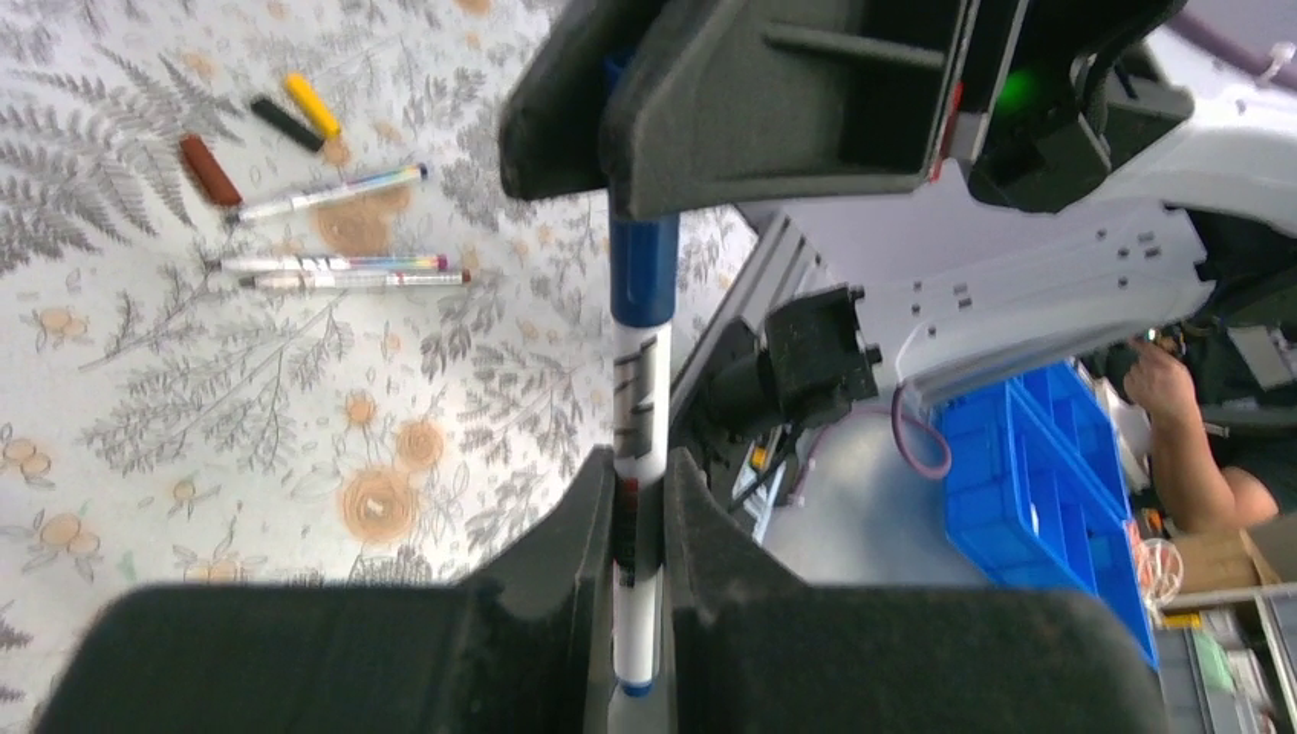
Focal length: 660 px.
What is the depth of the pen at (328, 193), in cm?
42.2
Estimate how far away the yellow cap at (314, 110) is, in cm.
38.9
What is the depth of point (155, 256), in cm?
32.4
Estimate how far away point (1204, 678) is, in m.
2.873
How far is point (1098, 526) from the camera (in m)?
0.885
